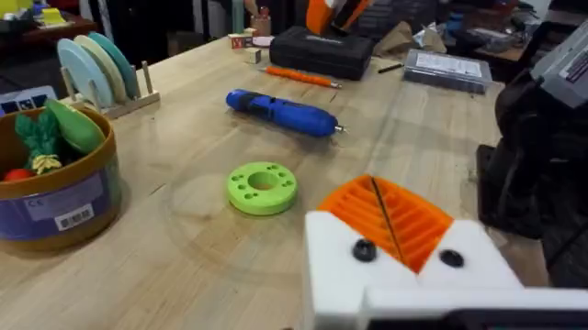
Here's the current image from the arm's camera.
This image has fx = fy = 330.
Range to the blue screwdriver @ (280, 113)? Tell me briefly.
21.7 inches from the camera.

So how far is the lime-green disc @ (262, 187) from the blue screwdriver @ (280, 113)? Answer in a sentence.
It's about 6.6 inches.

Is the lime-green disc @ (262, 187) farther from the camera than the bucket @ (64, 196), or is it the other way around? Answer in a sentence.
The lime-green disc is more distant.

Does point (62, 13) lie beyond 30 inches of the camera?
Yes

